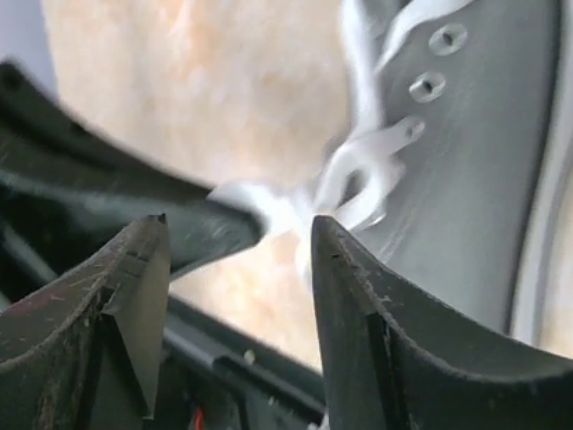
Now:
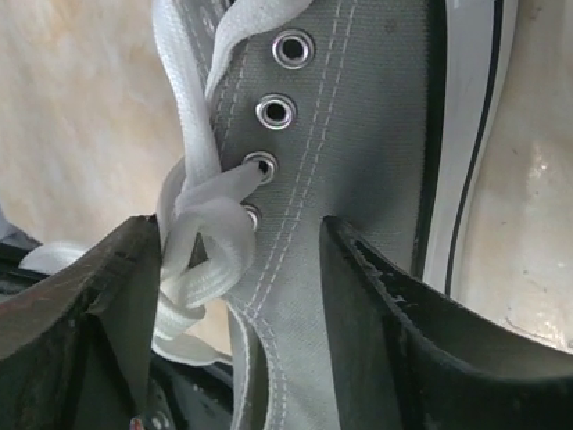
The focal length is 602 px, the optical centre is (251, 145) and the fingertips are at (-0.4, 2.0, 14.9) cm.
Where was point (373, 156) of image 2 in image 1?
[501, 126]
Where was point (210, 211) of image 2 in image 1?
[365, 158]
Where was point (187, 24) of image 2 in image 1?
[368, 20]
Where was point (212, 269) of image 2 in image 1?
[362, 204]
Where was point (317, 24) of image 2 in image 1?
[469, 20]
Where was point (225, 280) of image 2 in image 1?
[374, 215]
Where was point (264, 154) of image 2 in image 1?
[415, 118]
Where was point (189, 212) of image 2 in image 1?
[348, 156]
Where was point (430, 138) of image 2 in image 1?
[547, 116]
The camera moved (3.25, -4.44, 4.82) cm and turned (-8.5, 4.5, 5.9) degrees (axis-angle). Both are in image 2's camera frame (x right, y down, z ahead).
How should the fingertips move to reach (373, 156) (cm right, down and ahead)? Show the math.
Same point in image 1: (501, 126)
Lens distortion: small
Corrected for the turn = (501, 126) rotated by (8.5, -4.5, -5.9) degrees = (444, 14)
Disparity in y = 14 - 156 = -142 px
Pixels from centre = 14 - 145 = -131 px
Depth = (focal length × move down - pixels from centre × move ahead) / disparity = (602 × (-4.44) - (-131) × 4.82) / (-142) = (-2672.88 - (-631.42)) / (-142) = -2041.46 / (-142) = 14.4 cm
Right of the camera = (x - centre x) × depth / focal length = (373 - 251) × 14.4 / 602 = 2.9 cm
Down from the camera = (y - centre y) × depth / focal length = (156 - 145) × 14.4 / 602 = 0.3 cm
Offset = (right, down, depth) - fingertips = (2.9, 0.3, 14.4) - (-0.4, 2.0, 14.9) = (3.3, -1.7, -0.5) cm
Is that point where the fingertips would close? maybe
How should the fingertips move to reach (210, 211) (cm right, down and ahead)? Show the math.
Same point in image 1: (365, 158)
Lens distortion: small
Corrected for the turn = (365, 158) rotated by (8.5, -4.5, -5.9) degrees = (314, 59)
Disparity in y = 59 - 211 = -152 px
Pixels from centre = 59 - 145 = -86 px
Depth = (focal length × move down - pixels from centre × move ahead) / disparity = (602 × (-4.44) - (-86) × 4.82) / (-152) = (-2672.88 - (-414.52)) / (-152) = -2258.36 / (-152) = 14.9 cm
Right of the camera = (x - centre x) × depth / focal length = (210 - 251) × 14.9 / 602 = -1.0 cm
Down from the camera = (y - centre y) × depth / focal length = (211 - 145) × 14.9 / 602 = 1.6 cm
Offset = (right, down, depth) - fingertips = (-1.0, 1.6, 14.9) - (-0.4, 2.0, 14.9) = (-0.6, -0.4, 0.0) cm
Is that point where the fingertips would close? yes
